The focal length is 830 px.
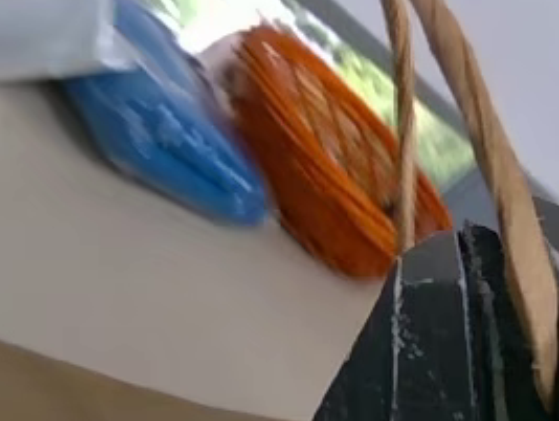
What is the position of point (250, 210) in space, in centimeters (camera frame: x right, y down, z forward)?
(-1.7, 0.0, 53.8)

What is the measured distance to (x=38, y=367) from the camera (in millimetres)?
328

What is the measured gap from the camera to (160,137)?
18.50 inches

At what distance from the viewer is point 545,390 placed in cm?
6.0

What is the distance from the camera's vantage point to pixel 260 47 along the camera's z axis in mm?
647

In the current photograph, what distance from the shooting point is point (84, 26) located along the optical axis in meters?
0.451

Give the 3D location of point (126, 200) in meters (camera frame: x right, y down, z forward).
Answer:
(-0.083, -0.006, 0.484)

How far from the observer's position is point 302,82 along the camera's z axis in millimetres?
747

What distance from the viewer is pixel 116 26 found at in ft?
1.565

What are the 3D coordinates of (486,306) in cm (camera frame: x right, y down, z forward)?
(1.7, 0.8, 6.8)

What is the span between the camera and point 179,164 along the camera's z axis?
490 millimetres

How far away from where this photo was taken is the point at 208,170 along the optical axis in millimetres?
500
